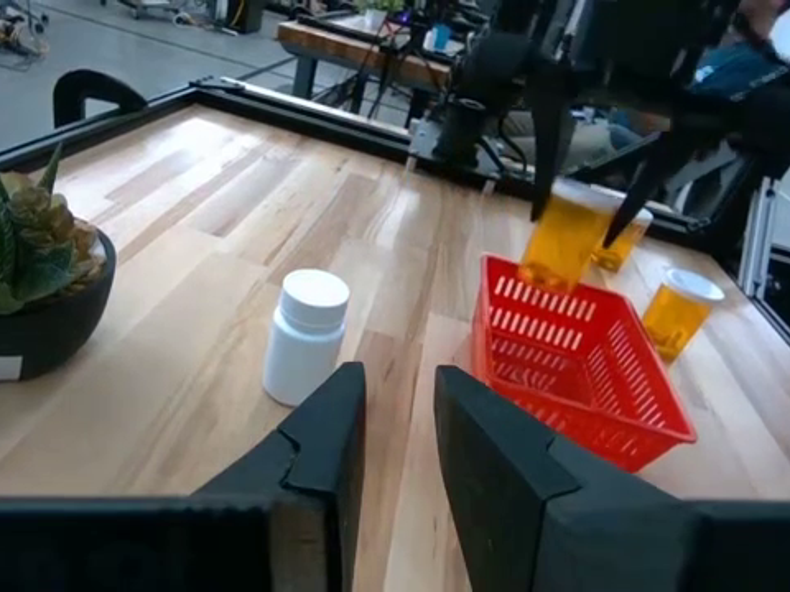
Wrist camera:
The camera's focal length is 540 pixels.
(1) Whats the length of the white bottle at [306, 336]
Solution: It's 8 cm long.
